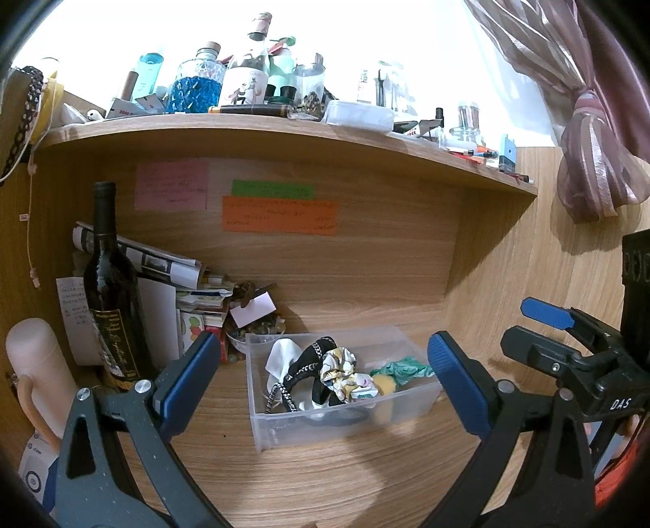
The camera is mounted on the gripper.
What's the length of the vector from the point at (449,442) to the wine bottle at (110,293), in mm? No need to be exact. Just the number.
453

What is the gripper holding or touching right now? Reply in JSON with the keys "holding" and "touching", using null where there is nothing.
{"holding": null, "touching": null}

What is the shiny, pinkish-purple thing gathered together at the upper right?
It is a curtain that has been tied back.

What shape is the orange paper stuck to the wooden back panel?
The orange paper is a rectangle.

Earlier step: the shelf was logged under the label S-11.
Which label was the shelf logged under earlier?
The shelf was logged under the label S-11.

